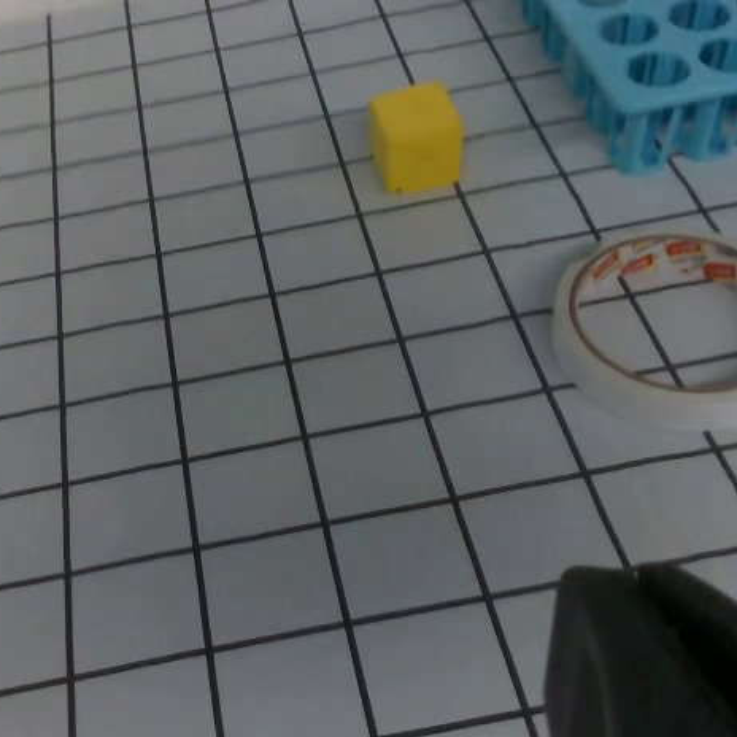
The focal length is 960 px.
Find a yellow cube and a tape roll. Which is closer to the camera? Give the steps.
Yellow cube: pixel (416, 127), depth ≈ 45.2 cm
Tape roll: pixel (642, 401), depth ≈ 36.7 cm
Compare the depths: 36.7 < 45.2
Answer: tape roll
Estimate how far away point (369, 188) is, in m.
0.484
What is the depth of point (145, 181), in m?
0.510
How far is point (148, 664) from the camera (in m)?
0.340
